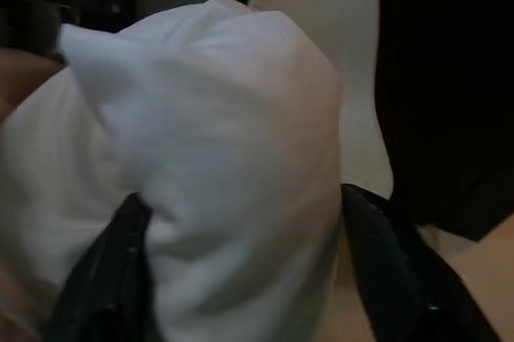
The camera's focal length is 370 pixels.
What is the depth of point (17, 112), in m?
0.11
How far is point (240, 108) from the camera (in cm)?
7.2
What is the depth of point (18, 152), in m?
0.10
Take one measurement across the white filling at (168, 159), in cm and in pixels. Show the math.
Real span ≈ 9.5 cm
Edge pixels: (49, 78), (330, 268)
Span in pixels = √((330 - 49)² + (268 - 78)²) = 339 px
